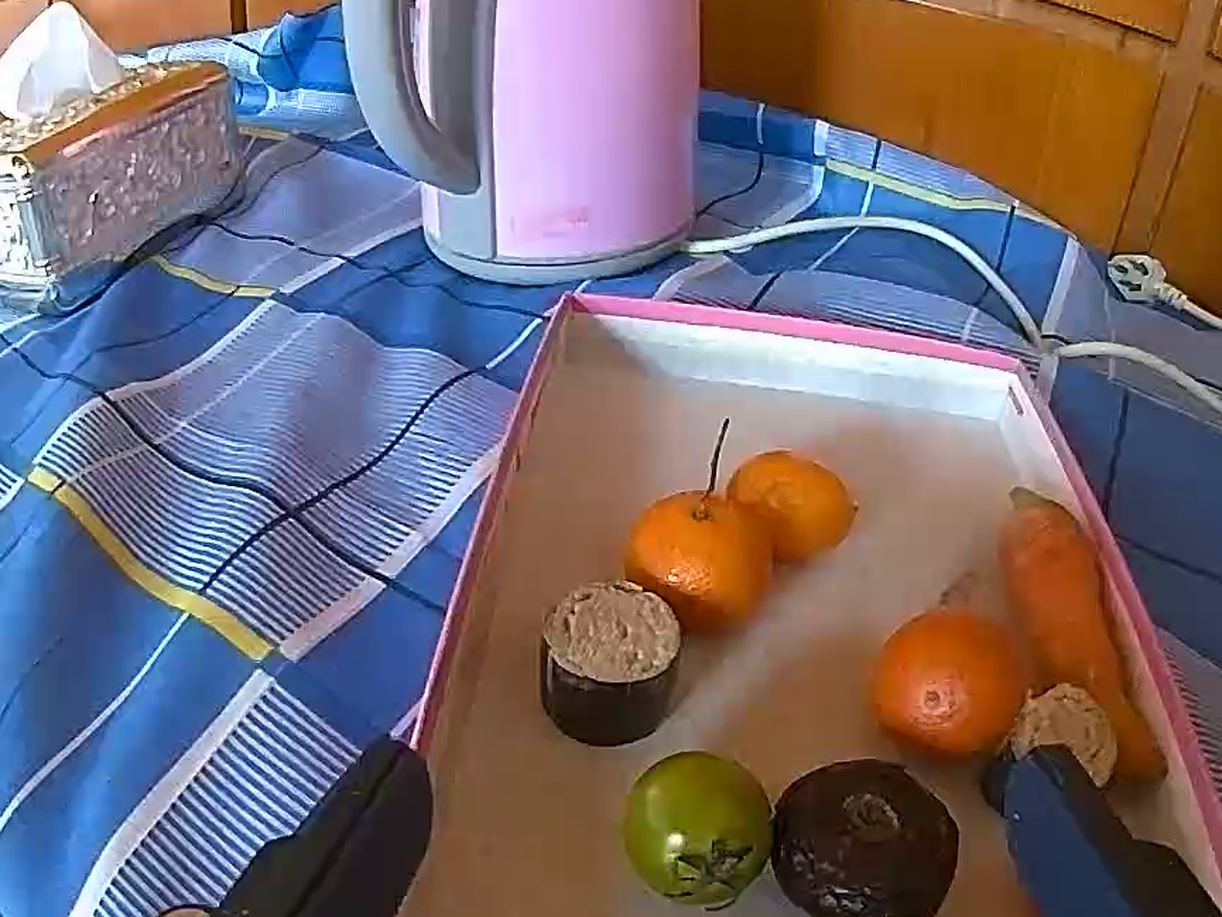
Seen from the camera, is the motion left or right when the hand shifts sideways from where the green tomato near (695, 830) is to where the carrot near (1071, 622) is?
right

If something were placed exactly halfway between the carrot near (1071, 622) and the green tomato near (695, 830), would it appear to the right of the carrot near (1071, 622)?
no

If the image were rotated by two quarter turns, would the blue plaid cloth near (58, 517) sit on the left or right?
right

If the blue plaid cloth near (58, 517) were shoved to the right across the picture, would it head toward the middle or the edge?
the middle

